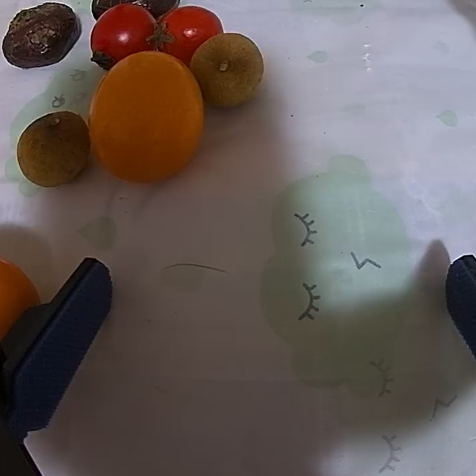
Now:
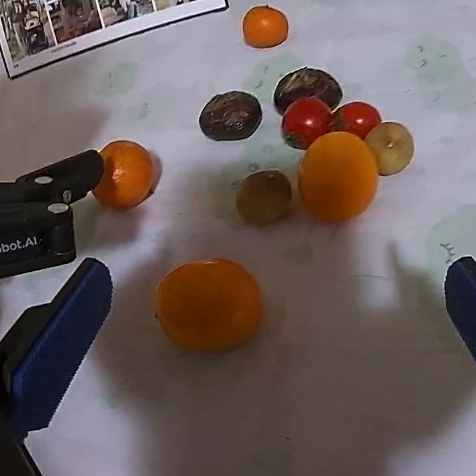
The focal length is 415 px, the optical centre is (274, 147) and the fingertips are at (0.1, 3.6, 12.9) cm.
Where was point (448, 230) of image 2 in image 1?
[308, 194]
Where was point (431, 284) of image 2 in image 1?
[280, 279]
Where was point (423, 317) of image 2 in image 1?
[270, 330]
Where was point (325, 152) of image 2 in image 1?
[125, 83]
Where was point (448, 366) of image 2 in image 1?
[308, 404]
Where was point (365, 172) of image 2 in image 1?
[182, 109]
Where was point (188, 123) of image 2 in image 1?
out of view
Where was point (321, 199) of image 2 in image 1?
[122, 151]
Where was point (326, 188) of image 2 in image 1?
[127, 136]
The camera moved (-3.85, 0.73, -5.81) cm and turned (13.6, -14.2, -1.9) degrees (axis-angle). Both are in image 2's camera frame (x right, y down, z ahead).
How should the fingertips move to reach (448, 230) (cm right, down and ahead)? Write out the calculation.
In image 1: (308, 194)
Lens distortion: too large to triangulate
Depth ~ 17.6 cm
Right of the camera ~ 8.0 cm
Down from the camera ~ 3.8 cm
Offset = (right, down, depth) - fingertips = (8.0, 3.8, 17.6) - (0.1, 3.6, 12.9) = (7.9, 0.2, 4.7) cm
If I closed now, would that point be between the fingertips? no
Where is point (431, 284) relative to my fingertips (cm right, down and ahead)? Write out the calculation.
In image 1: (280, 279)
Lens distortion: too large to triangulate
Depth ~ 15.7 cm
Right of the camera ~ 6.5 cm
Down from the camera ~ 5.7 cm
Offset = (right, down, depth) - fingertips = (6.5, 5.7, 15.7) - (0.1, 3.6, 12.9) = (6.4, 2.1, 2.8) cm
If I closed now, would that point be between the fingertips? no
